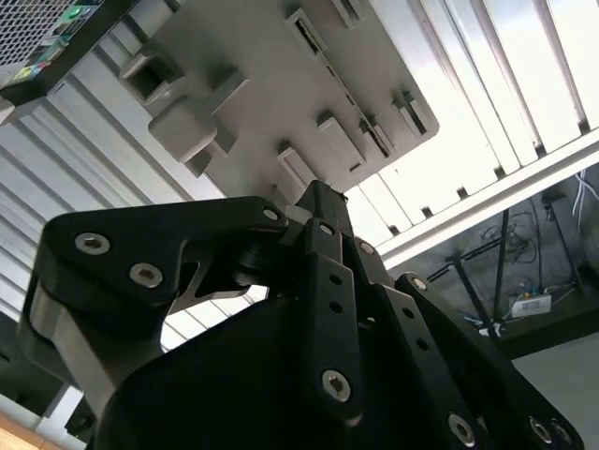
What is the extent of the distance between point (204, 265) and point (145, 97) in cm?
25.1

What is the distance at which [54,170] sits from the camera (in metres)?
0.384

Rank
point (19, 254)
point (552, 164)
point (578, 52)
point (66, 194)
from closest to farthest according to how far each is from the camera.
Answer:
point (578, 52), point (552, 164), point (66, 194), point (19, 254)

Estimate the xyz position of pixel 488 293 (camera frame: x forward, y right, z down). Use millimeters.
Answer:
(1460, 753, 284)

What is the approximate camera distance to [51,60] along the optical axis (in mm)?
304

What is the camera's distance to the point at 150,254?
0.080 metres

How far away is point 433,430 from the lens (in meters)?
0.064

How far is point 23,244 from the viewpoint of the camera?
436 mm

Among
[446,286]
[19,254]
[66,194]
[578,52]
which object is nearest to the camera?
[578,52]

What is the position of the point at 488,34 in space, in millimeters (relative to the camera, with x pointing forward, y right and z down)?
(305, 158, -156)

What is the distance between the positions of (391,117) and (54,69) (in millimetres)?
297

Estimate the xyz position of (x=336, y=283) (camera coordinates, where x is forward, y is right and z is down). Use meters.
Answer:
(0.097, 0.010, 0.016)

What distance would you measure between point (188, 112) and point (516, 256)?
4.943 ft

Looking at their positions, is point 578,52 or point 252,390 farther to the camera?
point 578,52

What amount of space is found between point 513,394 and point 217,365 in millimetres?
70

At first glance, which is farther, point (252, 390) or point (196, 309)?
point (196, 309)

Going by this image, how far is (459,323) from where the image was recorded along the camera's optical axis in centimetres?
10.8

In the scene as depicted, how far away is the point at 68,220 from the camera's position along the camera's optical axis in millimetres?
77

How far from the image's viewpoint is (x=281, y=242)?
11.4cm

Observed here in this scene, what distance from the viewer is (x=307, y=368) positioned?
6.6 centimetres

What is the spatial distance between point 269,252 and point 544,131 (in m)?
0.348

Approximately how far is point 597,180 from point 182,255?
5.103 feet
